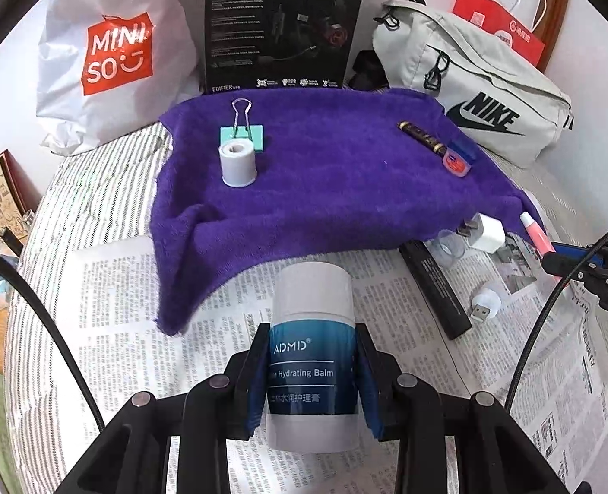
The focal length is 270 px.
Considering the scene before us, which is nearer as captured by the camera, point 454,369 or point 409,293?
point 454,369

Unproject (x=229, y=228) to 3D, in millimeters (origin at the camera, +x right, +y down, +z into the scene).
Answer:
(-42, -11, 147)

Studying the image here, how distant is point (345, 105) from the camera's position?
0.973ft

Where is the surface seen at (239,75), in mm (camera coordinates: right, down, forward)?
(-92, -244, 311)

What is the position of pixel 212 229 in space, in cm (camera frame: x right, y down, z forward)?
(-5.2, -1.1, 14.4)

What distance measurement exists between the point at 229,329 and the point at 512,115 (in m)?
0.459

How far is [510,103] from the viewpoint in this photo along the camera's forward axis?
0.870 ft

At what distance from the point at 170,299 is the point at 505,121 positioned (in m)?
0.468

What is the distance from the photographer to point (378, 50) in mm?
340

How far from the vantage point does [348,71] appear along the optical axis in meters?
0.417

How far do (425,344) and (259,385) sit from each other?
0.119 meters

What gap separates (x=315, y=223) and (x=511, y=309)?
18.5 cm

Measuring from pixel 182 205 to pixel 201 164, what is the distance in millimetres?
70

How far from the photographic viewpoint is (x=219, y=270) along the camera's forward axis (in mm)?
159

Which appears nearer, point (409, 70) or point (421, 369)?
point (421, 369)

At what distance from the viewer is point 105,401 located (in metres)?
0.107

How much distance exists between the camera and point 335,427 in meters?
0.077

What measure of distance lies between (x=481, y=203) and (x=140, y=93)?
370mm

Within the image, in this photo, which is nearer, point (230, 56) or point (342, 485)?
point (342, 485)

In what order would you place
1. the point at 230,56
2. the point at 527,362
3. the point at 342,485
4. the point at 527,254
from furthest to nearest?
the point at 230,56
the point at 527,254
the point at 527,362
the point at 342,485

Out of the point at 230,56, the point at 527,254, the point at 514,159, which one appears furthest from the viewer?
the point at 514,159

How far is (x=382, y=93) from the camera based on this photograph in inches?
11.95

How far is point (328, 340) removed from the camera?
91 mm
